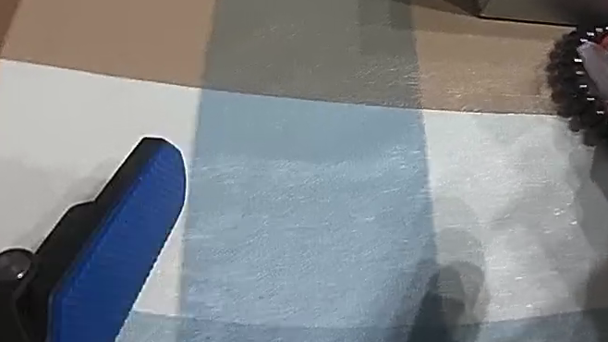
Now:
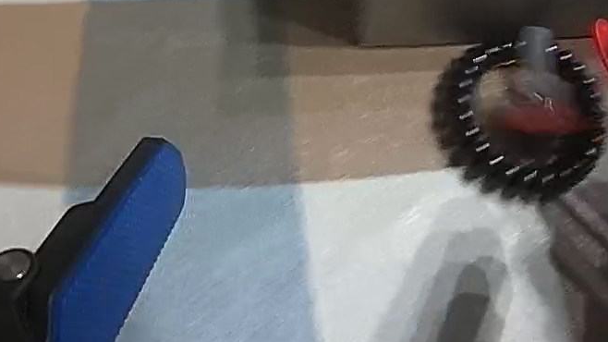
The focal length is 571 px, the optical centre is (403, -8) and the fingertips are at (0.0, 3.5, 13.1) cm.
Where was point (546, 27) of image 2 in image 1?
out of view
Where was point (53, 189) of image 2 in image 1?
[188, 88]
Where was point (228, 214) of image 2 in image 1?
[359, 127]
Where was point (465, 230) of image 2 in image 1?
[568, 170]
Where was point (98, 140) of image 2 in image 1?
[233, 55]
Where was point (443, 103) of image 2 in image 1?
[556, 64]
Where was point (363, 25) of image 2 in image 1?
out of view
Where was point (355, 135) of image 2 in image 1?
[473, 79]
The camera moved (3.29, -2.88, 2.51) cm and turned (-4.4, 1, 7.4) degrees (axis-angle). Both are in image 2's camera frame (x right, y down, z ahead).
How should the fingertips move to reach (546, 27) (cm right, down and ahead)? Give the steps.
Same point in image 1: out of view, so can't triangulate
Estimated depth: about 17.8 cm
Right of the camera = (x - centre x) * depth / focal length = (546 - 403) * 17.8 / 571 = 4.5 cm
Down from the camera = (y - centre y) * depth / focal length = (27 - (-8)) * 17.8 / 571 = 1.1 cm
Offset = (right, down, depth) - fingertips = (4.5, 1.1, 17.8) - (0.0, 3.5, 13.1) = (4.5, -2.4, 4.7) cm
If I closed now, would that point be between the fingertips? no
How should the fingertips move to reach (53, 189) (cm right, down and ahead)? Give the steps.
Same point in image 1: (188, 88)
Lens distortion: too large to triangulate
Estimated depth: about 12.3 cm
Right of the camera: about -9.2 cm
Down from the camera: about 5.2 cm
Offset = (right, down, depth) - fingertips = (-9.2, 5.2, 12.3) - (0.0, 3.5, 13.1) = (-9.2, 1.7, -0.8) cm
If I closed now, would that point be between the fingertips? no
